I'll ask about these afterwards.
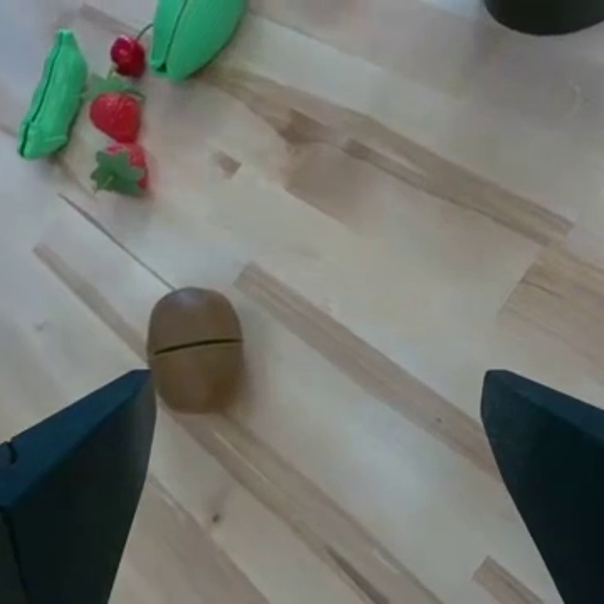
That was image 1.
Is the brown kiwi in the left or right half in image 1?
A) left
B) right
A) left
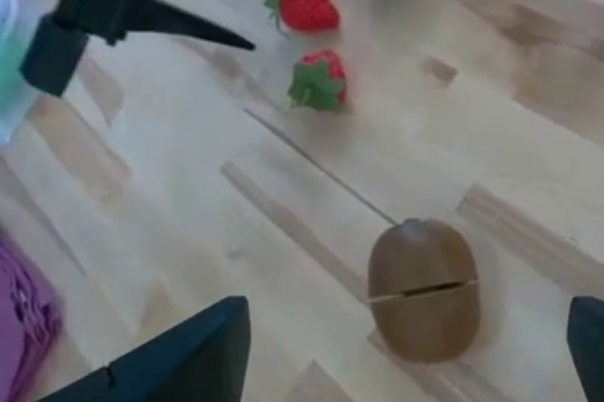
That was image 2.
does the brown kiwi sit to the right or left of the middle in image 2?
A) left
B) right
B) right
